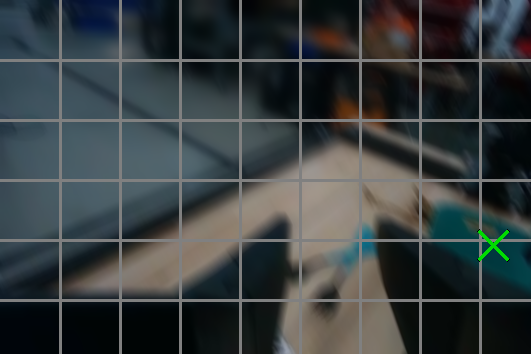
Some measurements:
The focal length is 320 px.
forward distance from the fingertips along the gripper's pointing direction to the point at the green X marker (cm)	30.1
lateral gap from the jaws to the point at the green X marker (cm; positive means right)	25.6
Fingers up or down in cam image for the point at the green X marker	down
